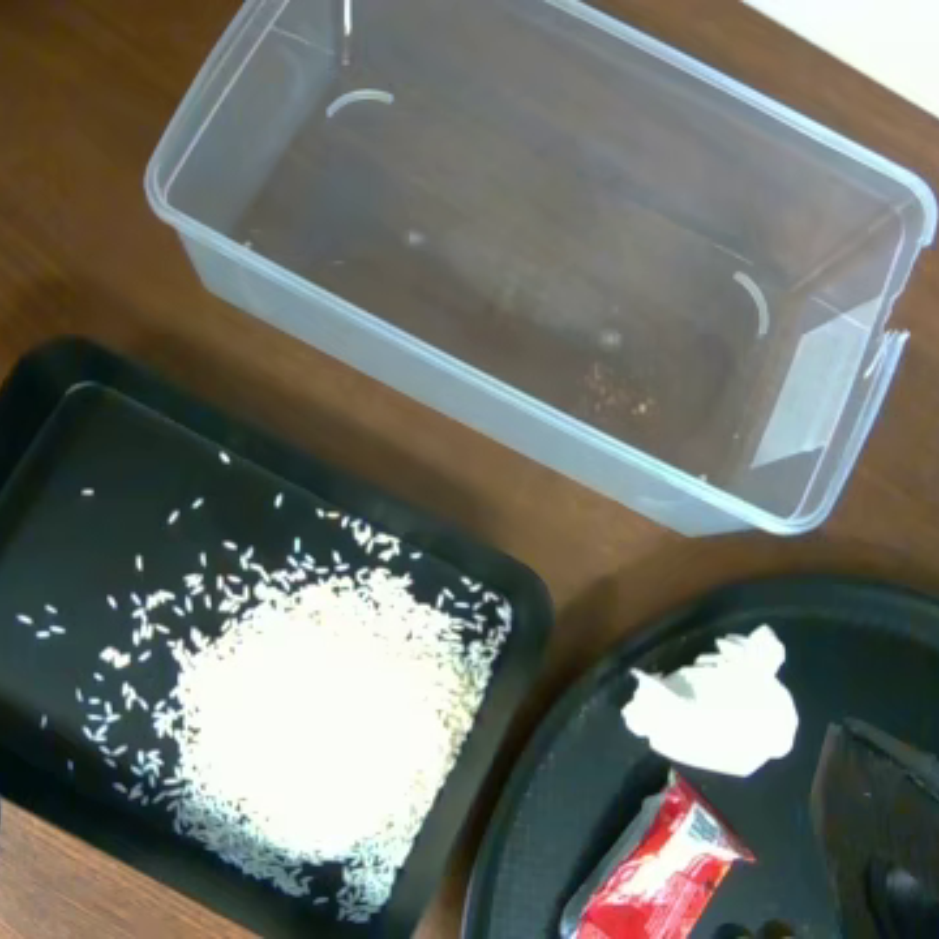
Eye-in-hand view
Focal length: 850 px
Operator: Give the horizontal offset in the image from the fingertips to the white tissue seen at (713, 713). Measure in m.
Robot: Right 0.135 m
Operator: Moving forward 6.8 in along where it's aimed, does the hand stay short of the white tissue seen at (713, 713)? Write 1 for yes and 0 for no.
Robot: 1
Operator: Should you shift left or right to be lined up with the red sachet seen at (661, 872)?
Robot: Right
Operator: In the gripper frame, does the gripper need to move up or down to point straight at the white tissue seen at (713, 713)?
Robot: Down
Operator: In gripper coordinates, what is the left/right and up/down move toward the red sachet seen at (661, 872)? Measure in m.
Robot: Right 0.113 m / down 0.260 m
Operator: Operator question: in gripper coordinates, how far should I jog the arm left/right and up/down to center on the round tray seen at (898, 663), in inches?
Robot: Right 9.8 in / down 8.1 in
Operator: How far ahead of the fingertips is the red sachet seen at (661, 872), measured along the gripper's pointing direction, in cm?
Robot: Approx. 19.4 cm
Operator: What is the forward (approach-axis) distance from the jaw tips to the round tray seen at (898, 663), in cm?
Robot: Approx. 27.4 cm
